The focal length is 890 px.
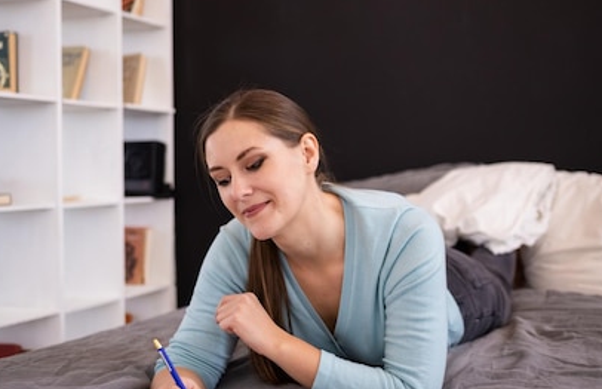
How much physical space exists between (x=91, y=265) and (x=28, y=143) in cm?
66

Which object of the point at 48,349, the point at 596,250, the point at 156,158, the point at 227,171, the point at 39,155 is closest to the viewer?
the point at 227,171

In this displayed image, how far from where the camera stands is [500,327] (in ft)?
7.68

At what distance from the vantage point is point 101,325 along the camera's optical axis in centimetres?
382

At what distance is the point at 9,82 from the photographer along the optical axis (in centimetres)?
328

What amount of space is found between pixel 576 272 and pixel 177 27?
7.23ft

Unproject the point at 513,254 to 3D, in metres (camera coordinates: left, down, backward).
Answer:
(-0.65, 0.18, -2.79)

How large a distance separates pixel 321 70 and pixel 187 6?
741 millimetres

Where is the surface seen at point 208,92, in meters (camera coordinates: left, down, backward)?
(0.43, -0.47, -4.10)

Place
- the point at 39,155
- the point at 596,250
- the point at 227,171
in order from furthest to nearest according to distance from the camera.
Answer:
the point at 39,155 > the point at 596,250 > the point at 227,171

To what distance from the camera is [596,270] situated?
9.07ft

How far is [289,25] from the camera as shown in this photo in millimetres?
3915

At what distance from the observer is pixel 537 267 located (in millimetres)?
2885

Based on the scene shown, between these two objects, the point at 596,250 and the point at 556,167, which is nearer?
the point at 596,250

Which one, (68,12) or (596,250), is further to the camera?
(68,12)

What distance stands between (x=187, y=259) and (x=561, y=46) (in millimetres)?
1905

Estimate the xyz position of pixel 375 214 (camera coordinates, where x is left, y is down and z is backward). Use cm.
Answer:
(-14, 4, -174)

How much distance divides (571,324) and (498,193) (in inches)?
25.7

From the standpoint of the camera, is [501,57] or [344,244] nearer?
[344,244]

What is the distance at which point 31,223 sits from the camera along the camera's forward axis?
3386 millimetres

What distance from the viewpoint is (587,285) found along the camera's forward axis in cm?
276

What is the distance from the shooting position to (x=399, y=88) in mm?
3721

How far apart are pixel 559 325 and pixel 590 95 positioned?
1.40 meters
